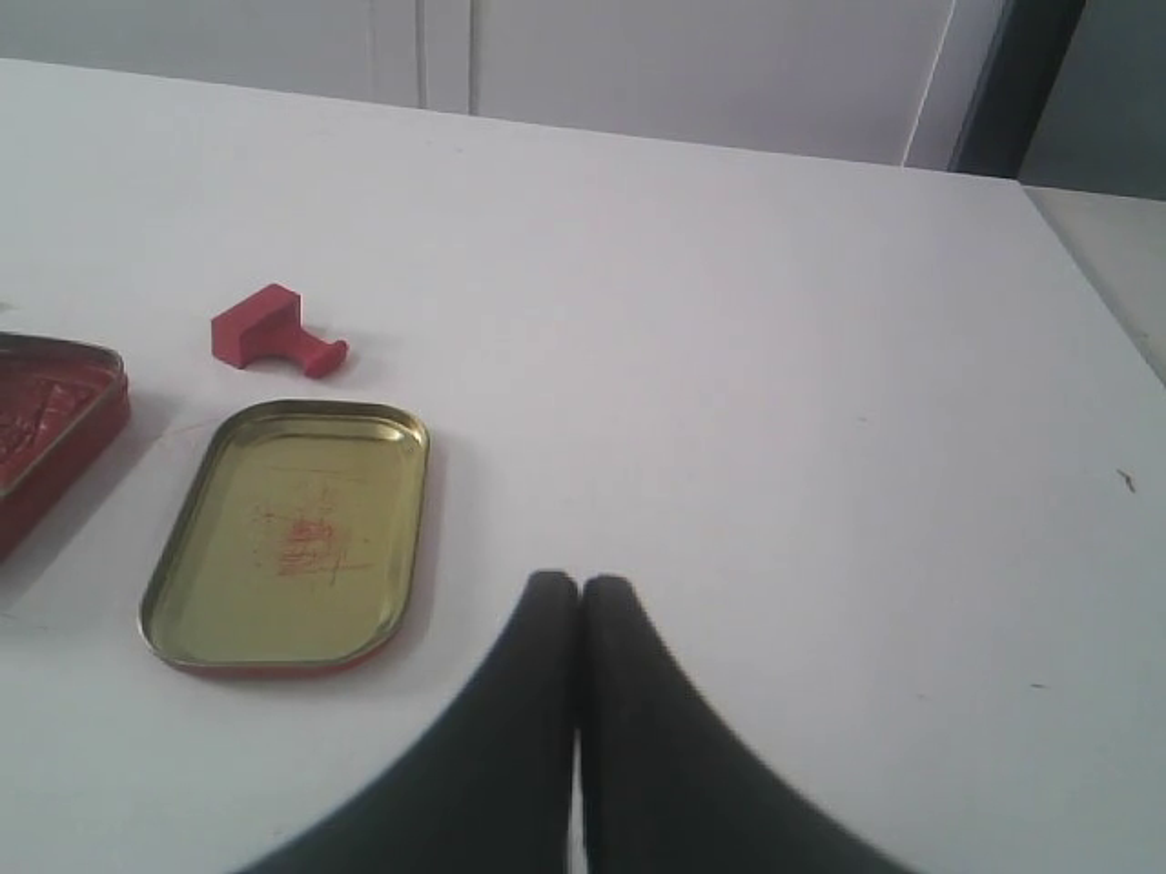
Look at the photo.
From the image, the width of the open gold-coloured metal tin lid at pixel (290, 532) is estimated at 92mm.
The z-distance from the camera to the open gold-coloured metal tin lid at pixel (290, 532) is 346mm.
